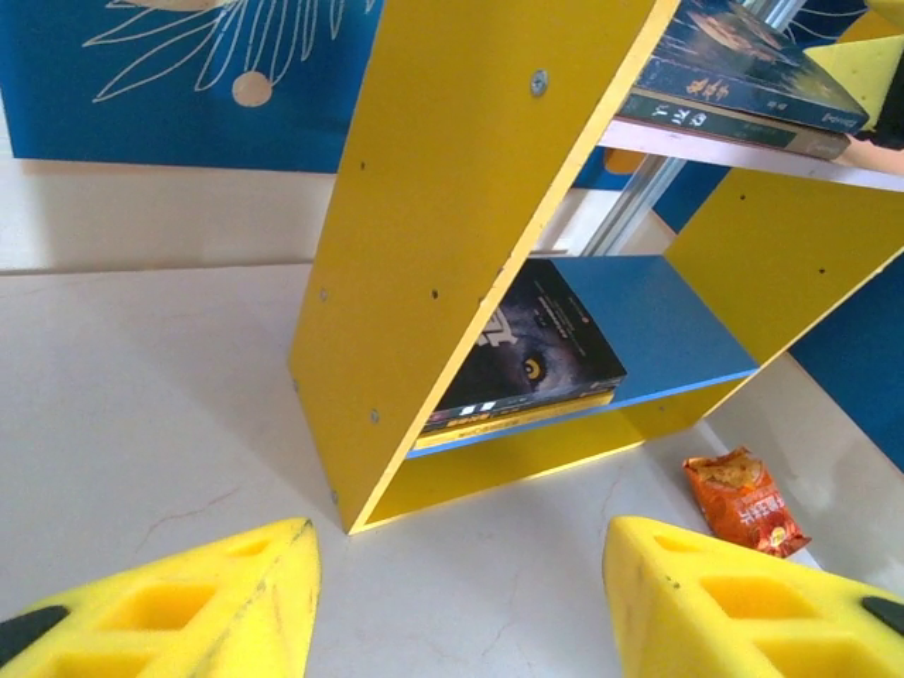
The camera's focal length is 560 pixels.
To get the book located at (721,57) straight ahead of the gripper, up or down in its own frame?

Up.

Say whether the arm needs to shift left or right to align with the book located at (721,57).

Right.

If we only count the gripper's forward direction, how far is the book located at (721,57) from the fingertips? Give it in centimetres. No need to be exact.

22 cm.

